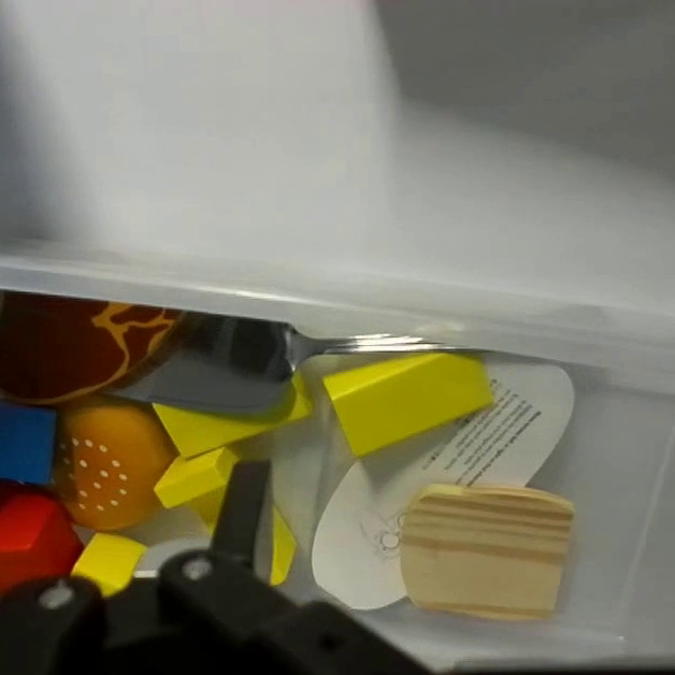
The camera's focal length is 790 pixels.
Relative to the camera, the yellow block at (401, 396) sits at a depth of 28.9 cm.
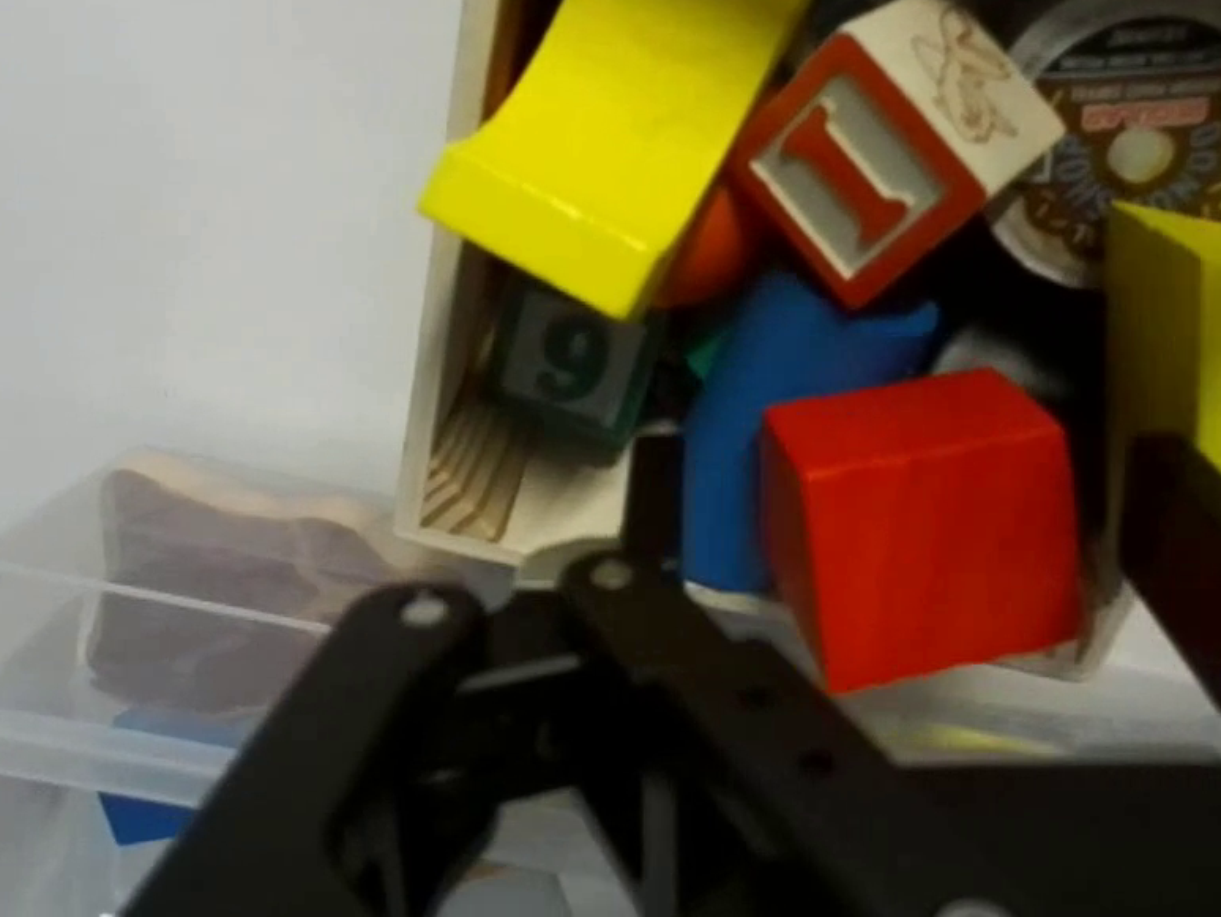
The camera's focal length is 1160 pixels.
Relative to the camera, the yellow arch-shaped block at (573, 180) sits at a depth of 14.7 cm.
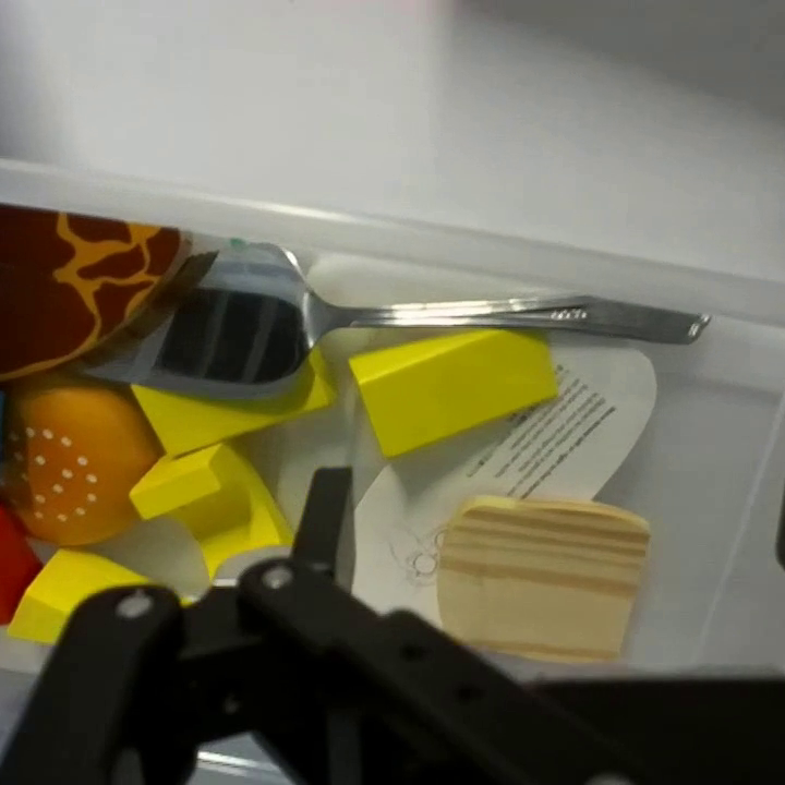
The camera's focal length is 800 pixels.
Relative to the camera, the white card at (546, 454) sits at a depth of 26.6 cm.
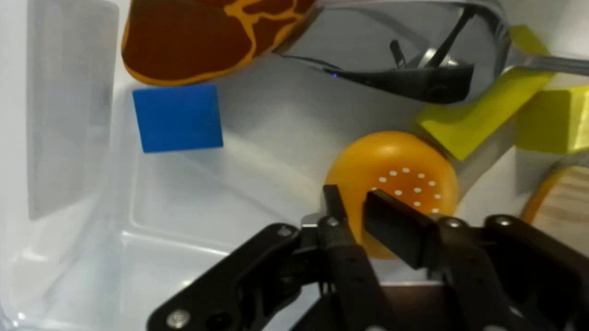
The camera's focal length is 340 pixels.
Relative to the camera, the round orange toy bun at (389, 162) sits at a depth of 15.8 cm.
